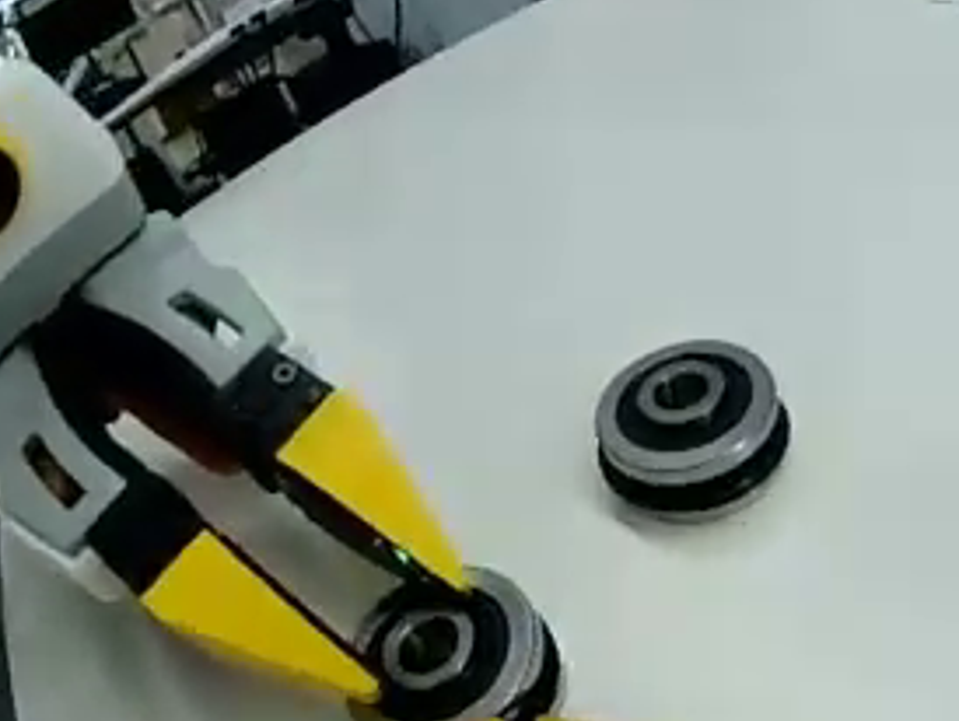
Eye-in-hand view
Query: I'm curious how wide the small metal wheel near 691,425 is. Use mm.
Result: roughly 41 millimetres
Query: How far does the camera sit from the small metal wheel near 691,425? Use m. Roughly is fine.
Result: Around 0.15 metres.
